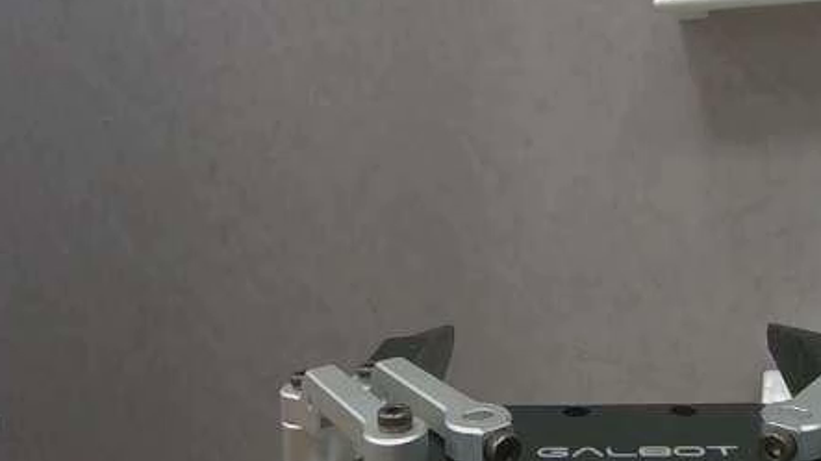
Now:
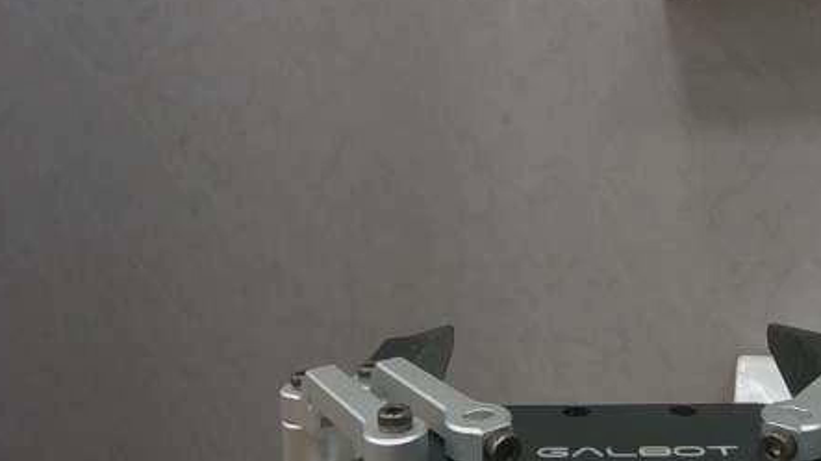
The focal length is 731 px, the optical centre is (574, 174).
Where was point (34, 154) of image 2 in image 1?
[68, 184]
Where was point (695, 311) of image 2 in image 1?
[720, 327]
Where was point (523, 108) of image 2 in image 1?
[545, 130]
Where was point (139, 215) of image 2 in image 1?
[171, 242]
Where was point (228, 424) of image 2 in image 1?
[260, 447]
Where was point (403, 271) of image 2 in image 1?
[429, 292]
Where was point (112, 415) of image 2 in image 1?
[145, 439]
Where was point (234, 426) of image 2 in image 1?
[265, 448]
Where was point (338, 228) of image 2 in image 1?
[365, 251]
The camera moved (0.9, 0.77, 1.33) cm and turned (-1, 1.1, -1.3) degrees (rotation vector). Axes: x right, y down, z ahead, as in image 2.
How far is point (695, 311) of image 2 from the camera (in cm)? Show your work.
Same point in image 1: (720, 327)
Lens distortion: small
Without the rotation = (720, 327) rotated by (1, -1.1, 1.3) degrees = (702, 316)
Shift in x = 702 - 695 = 7 px, too small to triangulate
Depth by eye ≈ 76.5 cm
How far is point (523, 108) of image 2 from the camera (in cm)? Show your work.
Same point in image 1: (545, 130)
Lens distortion: small
Without the rotation = (545, 130) rotated by (1, -1.1, 1.3) degrees = (532, 116)
Shift in x = 532 - 523 = 9 px, too small to triangulate
Depth by eye ≈ 78.6 cm
